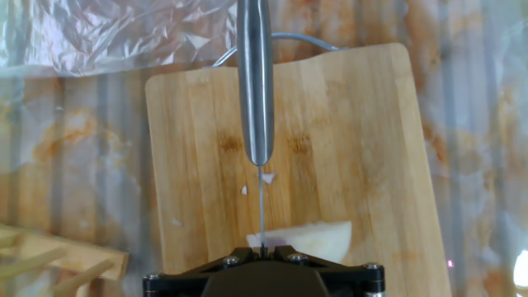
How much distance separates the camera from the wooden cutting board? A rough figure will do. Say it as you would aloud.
Thirty-three centimetres
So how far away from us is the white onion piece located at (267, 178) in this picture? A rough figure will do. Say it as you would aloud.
Thirty-two centimetres
